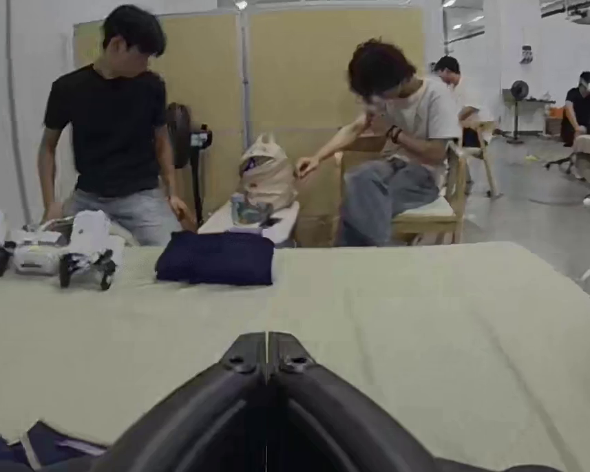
The distance between the lens and pixel (156,62) is 1.89 meters.
The estimated depth of pixel (570,245) from the camera is 2.19 meters.
The range from the camera to pixel (51,171) is 1.31 meters.
